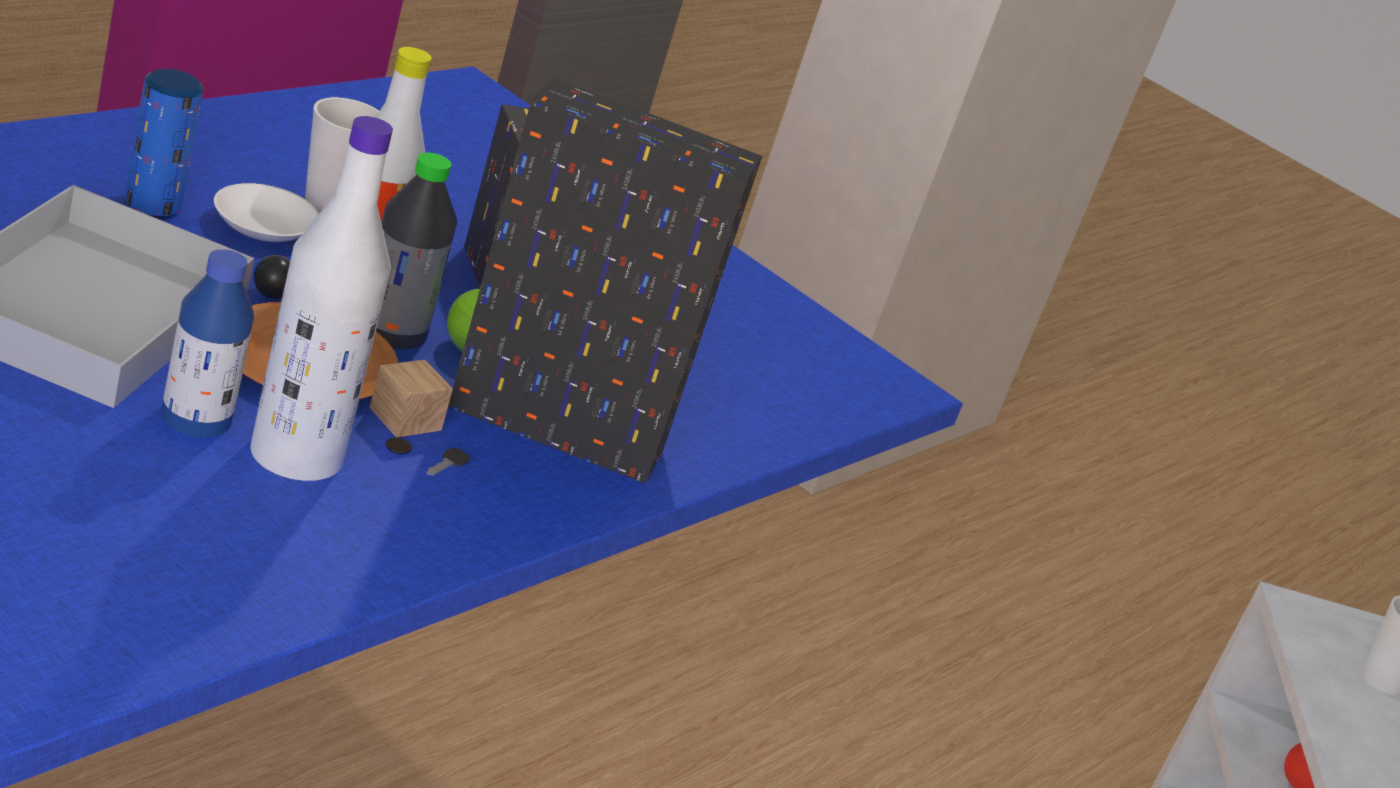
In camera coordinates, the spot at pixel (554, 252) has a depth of 1.72 m.
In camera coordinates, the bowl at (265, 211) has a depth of 2.01 m.
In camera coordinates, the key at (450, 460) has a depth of 1.74 m.
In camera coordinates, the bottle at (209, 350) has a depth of 1.62 m.
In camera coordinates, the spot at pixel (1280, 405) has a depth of 4.54 m.
